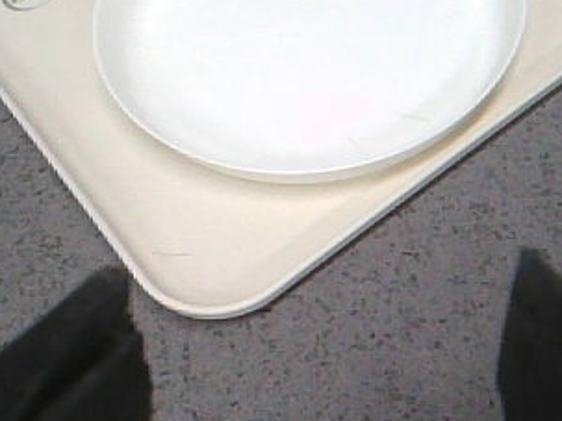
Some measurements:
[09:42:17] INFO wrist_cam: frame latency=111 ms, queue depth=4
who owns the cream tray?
can't tell from the photo
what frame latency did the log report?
111 ms
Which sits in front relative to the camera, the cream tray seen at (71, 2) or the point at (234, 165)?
the point at (234, 165)
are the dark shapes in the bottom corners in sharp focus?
no, they look quite blurry.
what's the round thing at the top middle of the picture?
a white plate
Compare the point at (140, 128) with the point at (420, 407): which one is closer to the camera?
the point at (420, 407)
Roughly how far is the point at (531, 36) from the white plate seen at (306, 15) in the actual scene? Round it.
10cm
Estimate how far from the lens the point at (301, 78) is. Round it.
38cm
